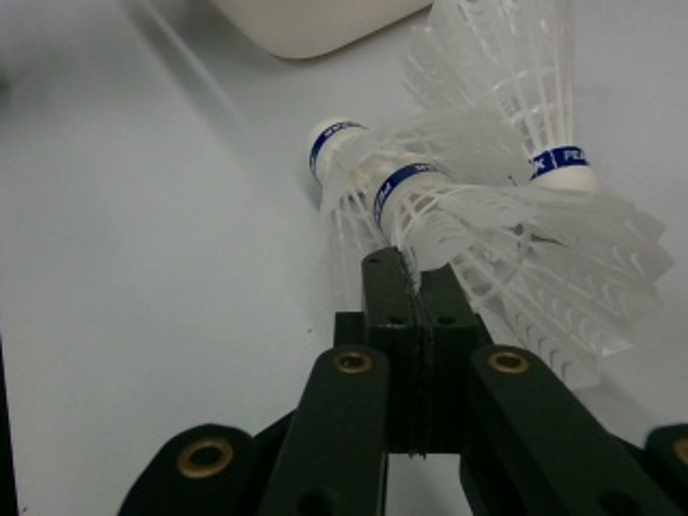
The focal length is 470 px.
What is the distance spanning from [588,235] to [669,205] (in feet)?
0.252

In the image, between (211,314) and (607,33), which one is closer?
(211,314)

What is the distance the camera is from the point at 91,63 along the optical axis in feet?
0.910

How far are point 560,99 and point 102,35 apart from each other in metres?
0.287

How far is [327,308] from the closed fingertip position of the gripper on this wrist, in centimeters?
4.3

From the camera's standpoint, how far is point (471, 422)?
0.237 feet

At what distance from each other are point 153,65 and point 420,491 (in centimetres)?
25.4

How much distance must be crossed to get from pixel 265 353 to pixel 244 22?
0.168m

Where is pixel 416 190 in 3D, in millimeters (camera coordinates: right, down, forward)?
(18, -17, 116)

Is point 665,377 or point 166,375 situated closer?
point 665,377

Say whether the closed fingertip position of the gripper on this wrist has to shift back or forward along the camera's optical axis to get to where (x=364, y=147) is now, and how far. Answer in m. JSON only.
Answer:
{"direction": "forward", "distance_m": 0.027}

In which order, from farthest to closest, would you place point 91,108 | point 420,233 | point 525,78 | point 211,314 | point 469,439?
point 91,108 > point 211,314 > point 525,78 > point 420,233 > point 469,439

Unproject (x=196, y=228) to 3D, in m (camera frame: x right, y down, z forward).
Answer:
(-0.057, -0.011, 0.182)

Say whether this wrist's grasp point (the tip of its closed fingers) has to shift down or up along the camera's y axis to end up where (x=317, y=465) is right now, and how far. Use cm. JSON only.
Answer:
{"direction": "down", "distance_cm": 1.7}

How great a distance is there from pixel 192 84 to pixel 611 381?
230 millimetres

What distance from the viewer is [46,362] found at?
0.158m

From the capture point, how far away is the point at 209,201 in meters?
0.190

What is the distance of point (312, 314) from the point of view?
0.150 m

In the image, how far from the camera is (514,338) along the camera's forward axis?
0.105m

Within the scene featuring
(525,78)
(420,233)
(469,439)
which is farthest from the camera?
(525,78)

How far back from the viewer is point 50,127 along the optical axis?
0.243 metres

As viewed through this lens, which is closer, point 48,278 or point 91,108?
point 48,278

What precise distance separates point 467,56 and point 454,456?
0.387 ft

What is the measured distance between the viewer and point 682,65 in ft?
0.620

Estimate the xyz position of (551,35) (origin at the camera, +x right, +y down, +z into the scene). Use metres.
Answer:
(0.062, -0.066, 0.136)

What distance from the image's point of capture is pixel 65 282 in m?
0.178

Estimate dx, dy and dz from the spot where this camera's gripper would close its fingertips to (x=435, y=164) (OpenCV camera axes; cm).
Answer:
(1.4, -3.3, 2.2)
